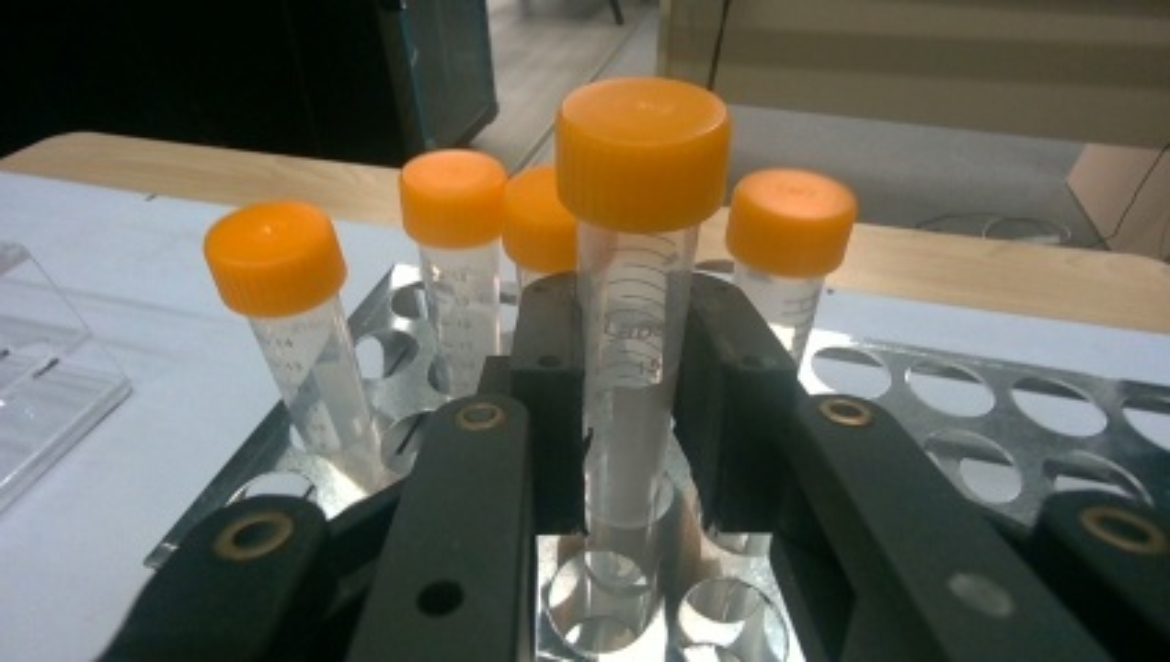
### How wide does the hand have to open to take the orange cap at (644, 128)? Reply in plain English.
18 mm or so.

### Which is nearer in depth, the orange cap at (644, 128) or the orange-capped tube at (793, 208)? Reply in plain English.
The orange cap is in front.

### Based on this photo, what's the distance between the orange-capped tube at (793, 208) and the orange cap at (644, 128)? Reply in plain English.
That's roughly 48 mm.

